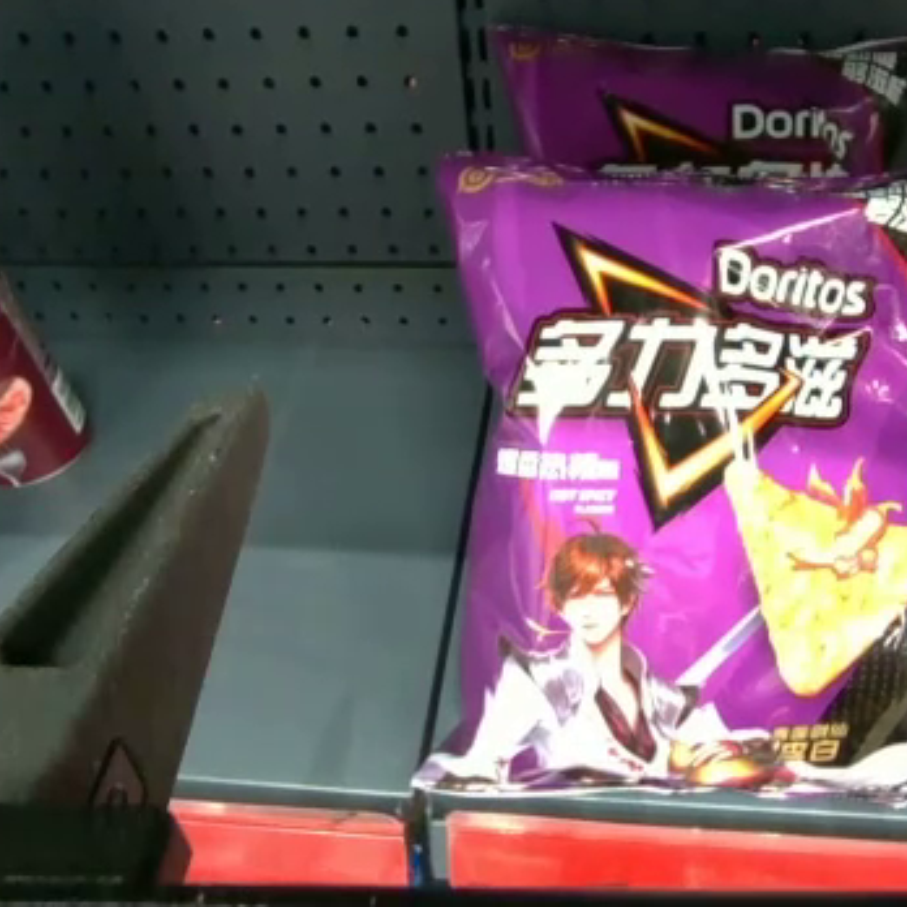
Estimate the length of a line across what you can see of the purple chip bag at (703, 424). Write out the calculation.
Actual size ≈ 21.4 cm
Opposite edges: (688, 786), (714, 187)
Size in the image = √((714 − 688)² + (786 − 187)²) = 600 px
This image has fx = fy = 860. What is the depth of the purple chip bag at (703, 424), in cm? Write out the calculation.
Depth = focal length × actual size ÷ size in the image = 860 × 21.4 ÷ 600 = 30.7 cm
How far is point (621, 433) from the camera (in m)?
0.291
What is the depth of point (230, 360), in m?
0.546
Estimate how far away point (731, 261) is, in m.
0.289
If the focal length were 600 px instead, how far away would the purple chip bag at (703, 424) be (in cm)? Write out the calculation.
Depth = focal length × actual size ÷ size in the image = 600 × 21.4 ÷ 600 = 21.4 cm
